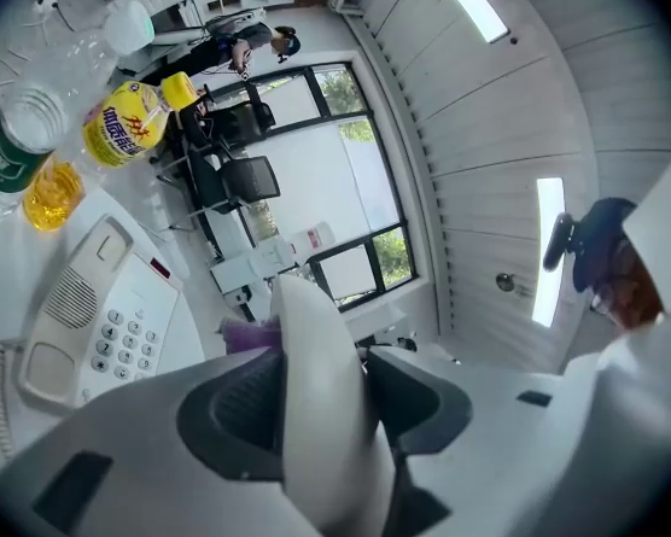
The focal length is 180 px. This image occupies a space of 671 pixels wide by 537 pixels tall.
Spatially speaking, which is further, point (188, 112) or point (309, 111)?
point (309, 111)

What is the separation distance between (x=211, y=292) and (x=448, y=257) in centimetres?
306.7

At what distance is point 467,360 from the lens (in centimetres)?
235.2

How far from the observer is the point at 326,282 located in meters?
2.594

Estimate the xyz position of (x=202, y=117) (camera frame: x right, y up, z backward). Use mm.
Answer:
(-1290, 1471, -1174)

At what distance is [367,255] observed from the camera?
8.754 feet

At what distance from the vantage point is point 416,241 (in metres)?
2.616

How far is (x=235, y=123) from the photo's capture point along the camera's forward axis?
139.0 cm

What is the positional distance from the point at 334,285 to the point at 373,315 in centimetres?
70.0

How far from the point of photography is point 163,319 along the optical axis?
190mm

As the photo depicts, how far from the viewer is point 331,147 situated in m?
2.141

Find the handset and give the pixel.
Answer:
(324, 416)

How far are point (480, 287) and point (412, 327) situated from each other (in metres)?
1.258

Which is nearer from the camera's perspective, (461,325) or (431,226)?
(431,226)

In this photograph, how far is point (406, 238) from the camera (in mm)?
2751

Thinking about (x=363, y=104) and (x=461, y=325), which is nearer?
(x=363, y=104)

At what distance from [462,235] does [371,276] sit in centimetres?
141.1

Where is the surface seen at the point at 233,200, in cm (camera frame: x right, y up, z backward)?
(-77.5, 51.2, -120.7)
